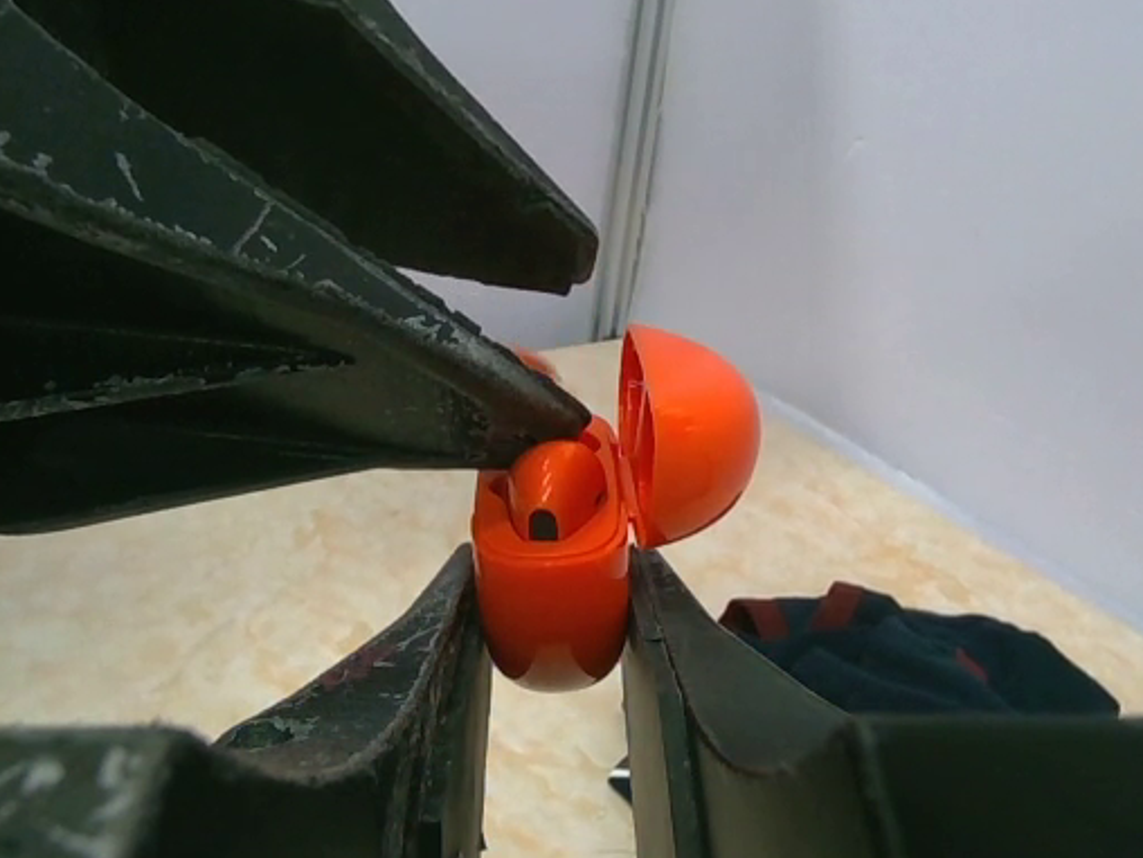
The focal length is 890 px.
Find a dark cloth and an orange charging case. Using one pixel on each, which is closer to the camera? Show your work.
Dark cloth: at (874, 656), depth ≈ 43.0 cm
Orange charging case: at (559, 516), depth ≈ 11.0 cm
Comparison: 11.0 < 43.0
Closer to the camera: orange charging case
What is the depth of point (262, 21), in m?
0.107
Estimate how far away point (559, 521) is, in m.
0.110
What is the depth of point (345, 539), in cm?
58.1
